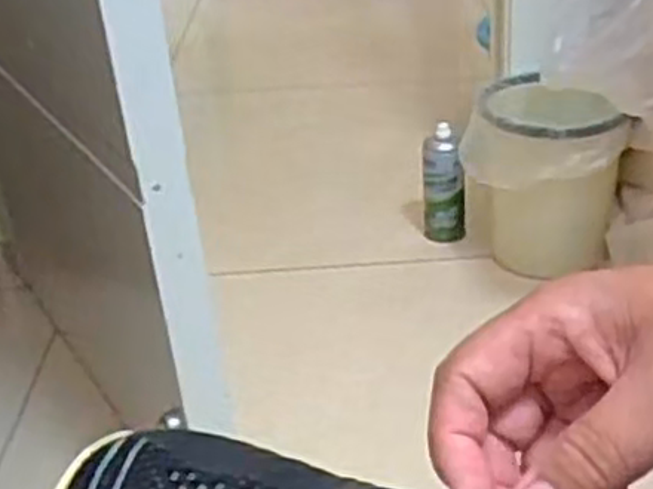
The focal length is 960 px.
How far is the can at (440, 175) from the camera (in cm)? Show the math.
Edge pixels: (441, 121), (444, 243)
Real span ≈ 18.6 cm
Span in the image = √((444 − 441)² + (243 − 121)²) = 122 px
Depth = focal length × real span ÷ span in the image = 960 × 18.6 ÷ 122 = 146.4 cm
